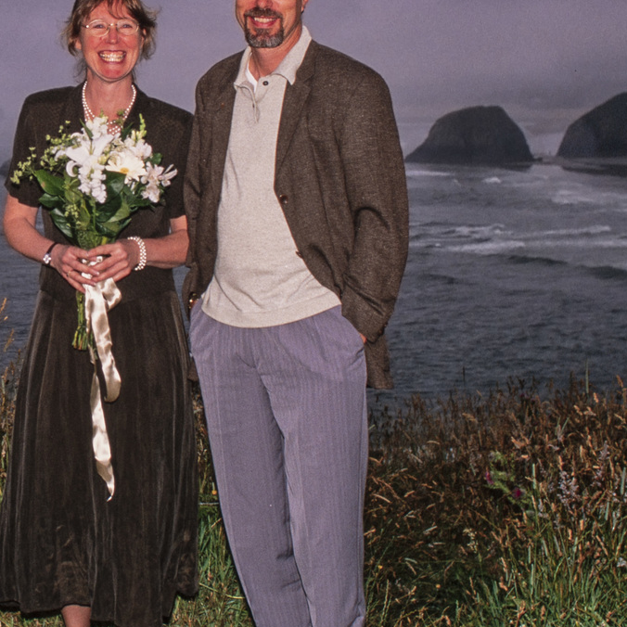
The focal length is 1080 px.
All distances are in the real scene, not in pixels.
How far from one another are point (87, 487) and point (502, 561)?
198 cm

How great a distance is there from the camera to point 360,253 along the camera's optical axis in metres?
3.64

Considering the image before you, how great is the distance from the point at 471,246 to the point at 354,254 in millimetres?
44269

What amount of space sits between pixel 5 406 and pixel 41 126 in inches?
96.3

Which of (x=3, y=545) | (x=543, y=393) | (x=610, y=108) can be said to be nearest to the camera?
(x=3, y=545)

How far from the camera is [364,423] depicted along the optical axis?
382cm

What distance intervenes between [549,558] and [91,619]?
1.99 m

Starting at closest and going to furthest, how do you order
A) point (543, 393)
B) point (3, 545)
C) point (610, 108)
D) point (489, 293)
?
point (3, 545), point (543, 393), point (489, 293), point (610, 108)

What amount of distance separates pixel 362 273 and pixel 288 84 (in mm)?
699

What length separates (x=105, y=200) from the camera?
386 cm

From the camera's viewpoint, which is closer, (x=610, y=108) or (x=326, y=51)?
(x=326, y=51)

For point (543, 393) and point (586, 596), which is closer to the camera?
point (586, 596)

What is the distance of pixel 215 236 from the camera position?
3.89 meters

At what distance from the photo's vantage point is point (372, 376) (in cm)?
387

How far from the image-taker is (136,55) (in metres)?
4.13

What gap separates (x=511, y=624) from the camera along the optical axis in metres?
4.58

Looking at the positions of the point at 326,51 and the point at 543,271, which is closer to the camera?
the point at 326,51

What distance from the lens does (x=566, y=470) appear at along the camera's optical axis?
585 centimetres

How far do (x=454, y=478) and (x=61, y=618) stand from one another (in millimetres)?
2927

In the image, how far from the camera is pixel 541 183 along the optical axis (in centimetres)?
6657

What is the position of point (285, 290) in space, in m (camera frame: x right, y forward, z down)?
(-0.10, 3.71, -0.08)

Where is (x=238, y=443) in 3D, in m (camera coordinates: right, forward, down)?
(-0.27, 3.95, 0.48)

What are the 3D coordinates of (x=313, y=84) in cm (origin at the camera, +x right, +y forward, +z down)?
(0, 369, -78)
